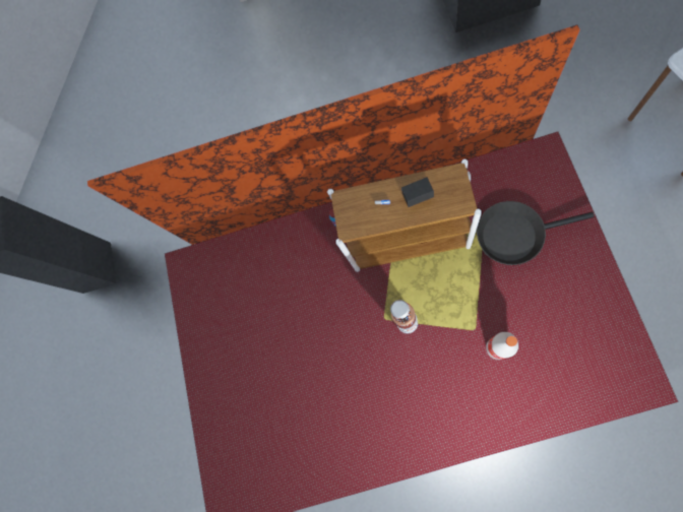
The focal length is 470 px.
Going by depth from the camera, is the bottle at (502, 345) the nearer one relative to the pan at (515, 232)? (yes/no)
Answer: Yes.
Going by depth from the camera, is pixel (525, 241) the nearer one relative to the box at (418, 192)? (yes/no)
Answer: No.
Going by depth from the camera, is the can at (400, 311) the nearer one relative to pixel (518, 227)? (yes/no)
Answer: Yes.
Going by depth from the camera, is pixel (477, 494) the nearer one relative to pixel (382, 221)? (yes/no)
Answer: No.
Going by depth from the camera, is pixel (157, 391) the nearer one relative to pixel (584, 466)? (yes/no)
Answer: No.
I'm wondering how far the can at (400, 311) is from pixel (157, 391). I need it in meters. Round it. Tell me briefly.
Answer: Roughly 1.6 m.
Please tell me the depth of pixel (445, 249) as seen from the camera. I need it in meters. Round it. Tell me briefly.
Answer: The camera is 1.7 m from pixel (445, 249).
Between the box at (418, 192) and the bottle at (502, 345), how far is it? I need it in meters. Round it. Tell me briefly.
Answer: They're about 0.5 m apart.
